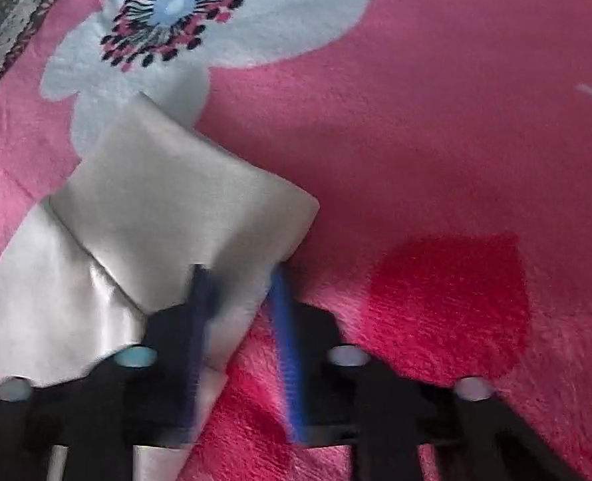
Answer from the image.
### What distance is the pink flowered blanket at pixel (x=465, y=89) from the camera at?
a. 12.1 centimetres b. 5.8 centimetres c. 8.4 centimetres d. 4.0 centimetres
a. 12.1 centimetres

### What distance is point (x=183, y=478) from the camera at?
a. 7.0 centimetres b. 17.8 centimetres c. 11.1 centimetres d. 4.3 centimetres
c. 11.1 centimetres

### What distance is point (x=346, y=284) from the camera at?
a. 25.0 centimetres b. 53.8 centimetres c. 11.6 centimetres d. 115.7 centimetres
c. 11.6 centimetres

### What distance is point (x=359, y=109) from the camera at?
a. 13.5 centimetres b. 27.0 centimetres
a. 13.5 centimetres

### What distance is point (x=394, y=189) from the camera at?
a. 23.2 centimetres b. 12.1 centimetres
b. 12.1 centimetres

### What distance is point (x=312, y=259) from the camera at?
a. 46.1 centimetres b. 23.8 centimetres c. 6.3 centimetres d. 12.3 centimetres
d. 12.3 centimetres

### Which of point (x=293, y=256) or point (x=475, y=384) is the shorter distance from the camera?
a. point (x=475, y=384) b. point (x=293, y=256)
a. point (x=475, y=384)

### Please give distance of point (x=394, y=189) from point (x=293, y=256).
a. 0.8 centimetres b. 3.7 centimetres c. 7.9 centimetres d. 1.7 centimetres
b. 3.7 centimetres

